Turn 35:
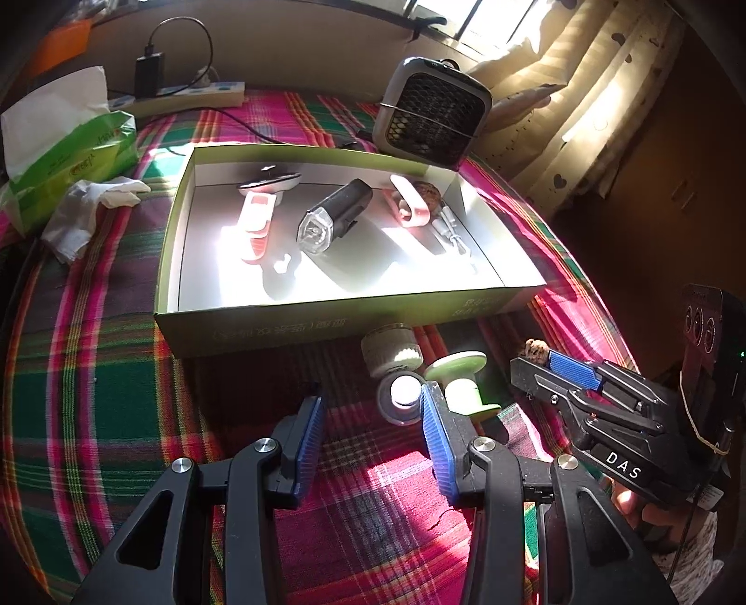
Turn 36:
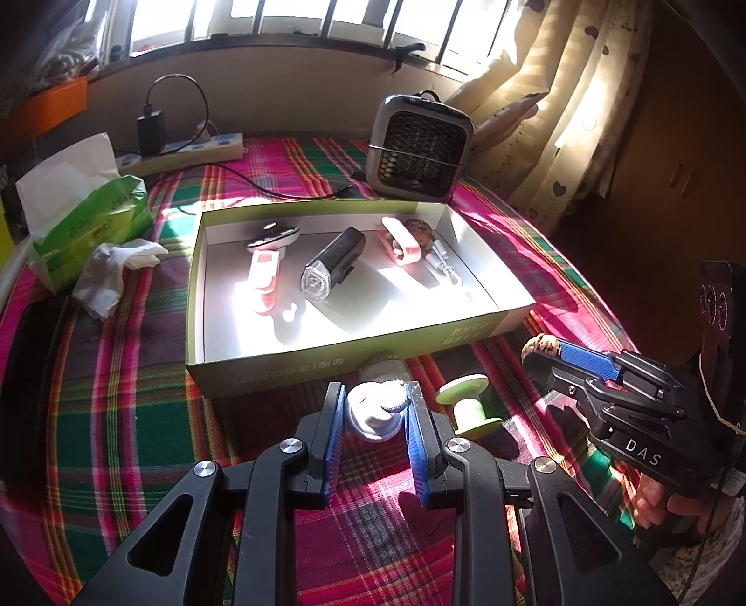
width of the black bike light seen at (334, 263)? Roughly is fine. 1 inch
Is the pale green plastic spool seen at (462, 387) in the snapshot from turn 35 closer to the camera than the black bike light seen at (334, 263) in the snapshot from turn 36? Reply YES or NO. YES
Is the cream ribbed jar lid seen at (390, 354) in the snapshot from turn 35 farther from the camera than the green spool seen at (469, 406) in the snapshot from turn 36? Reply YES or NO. NO
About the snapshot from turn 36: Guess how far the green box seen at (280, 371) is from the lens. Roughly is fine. 5 inches
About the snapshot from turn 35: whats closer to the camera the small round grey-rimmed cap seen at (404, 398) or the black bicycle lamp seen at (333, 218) the small round grey-rimmed cap
